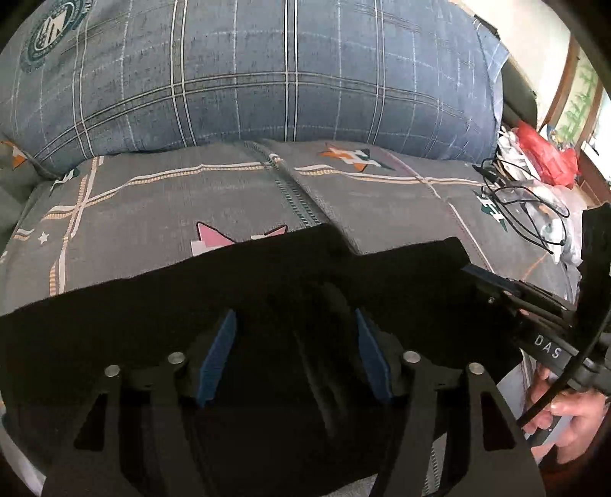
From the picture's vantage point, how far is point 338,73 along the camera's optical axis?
0.279 meters

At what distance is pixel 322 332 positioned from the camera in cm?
11.6

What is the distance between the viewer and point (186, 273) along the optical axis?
0.133 meters

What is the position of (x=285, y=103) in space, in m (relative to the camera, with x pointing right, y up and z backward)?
(-0.014, 0.213, -0.293)

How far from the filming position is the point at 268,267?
14.3 cm

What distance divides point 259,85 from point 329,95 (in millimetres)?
109

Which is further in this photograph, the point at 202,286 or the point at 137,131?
the point at 137,131

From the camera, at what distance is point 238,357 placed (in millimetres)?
105

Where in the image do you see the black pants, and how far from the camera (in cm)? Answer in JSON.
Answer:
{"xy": [133, 317], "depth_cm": 10.7}

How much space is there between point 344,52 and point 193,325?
396mm

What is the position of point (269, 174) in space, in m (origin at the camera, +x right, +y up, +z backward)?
(-0.027, 0.080, -0.236)

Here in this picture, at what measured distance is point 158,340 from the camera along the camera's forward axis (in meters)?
0.102

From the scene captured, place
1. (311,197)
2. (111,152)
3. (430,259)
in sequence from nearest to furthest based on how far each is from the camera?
(430,259) < (311,197) < (111,152)

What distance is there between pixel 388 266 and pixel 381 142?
0.324m

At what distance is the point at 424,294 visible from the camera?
144mm

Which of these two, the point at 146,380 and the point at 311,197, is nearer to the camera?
the point at 146,380

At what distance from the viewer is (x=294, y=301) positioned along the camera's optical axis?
0.424 ft

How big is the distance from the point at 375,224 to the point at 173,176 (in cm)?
21.3
